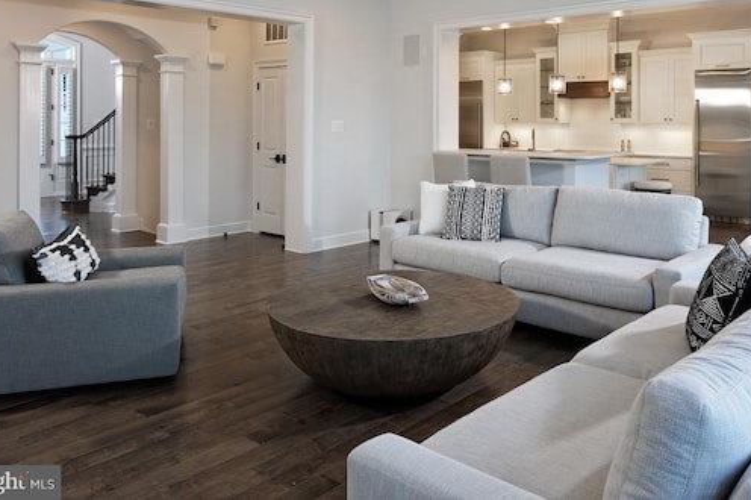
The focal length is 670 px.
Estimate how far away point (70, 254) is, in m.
3.367
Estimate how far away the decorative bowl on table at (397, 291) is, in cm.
324.6
